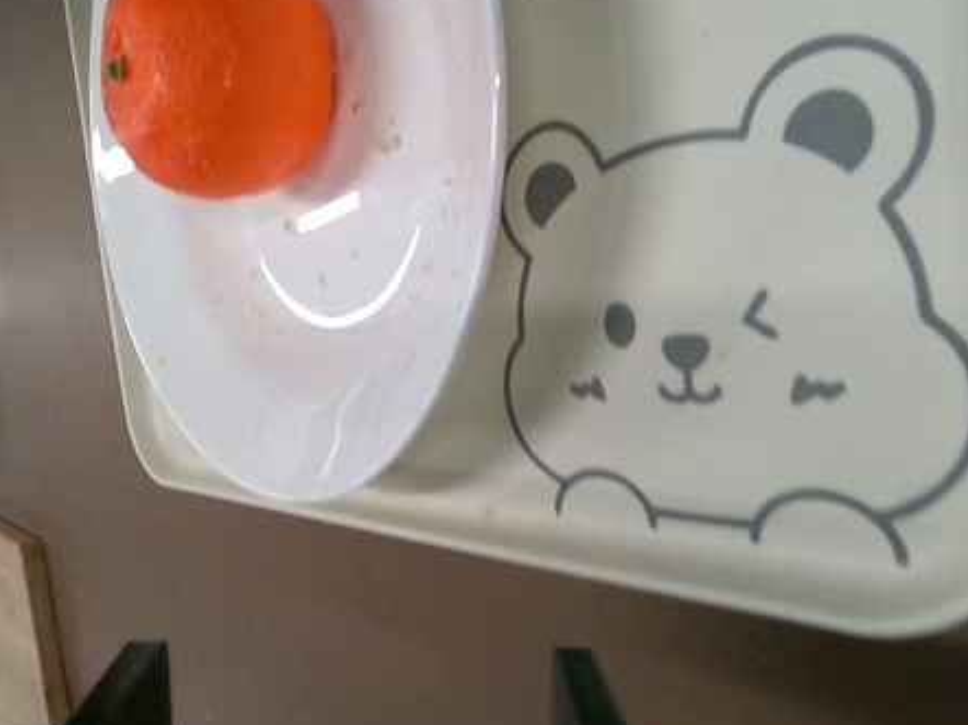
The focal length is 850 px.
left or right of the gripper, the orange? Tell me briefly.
Left, that's it.

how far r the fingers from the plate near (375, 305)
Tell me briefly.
127 mm away.

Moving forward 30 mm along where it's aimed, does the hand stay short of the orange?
Yes.

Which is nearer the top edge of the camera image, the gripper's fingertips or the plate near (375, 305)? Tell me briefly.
The plate near (375, 305) is nearer the top of the camera image than the gripper's fingertips.

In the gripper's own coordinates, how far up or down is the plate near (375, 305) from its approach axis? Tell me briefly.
You'd move 69 mm up.

